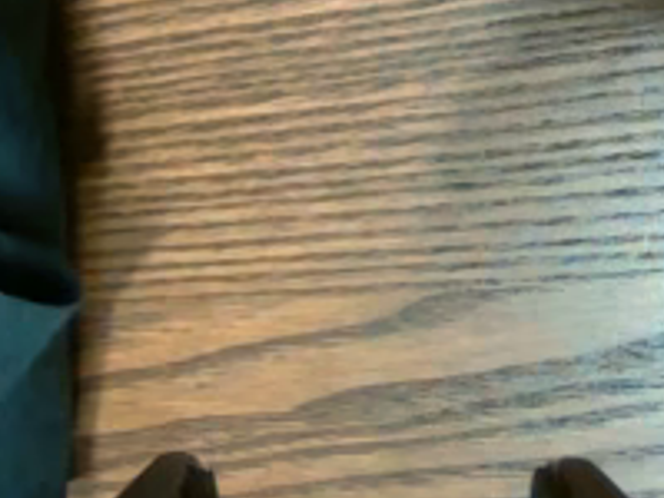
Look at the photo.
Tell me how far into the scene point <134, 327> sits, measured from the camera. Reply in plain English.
18.1cm from the camera.
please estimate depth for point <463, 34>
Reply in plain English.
Point <463, 34> sits about 13.1cm away.
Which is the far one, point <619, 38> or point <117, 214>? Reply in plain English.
The farther one is point <117, 214>.
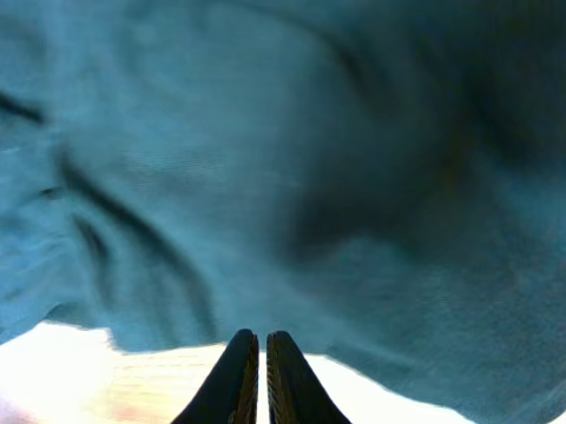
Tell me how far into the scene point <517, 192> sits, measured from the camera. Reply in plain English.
11.7cm from the camera.
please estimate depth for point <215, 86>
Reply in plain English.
Point <215, 86> sits about 13.3cm away.
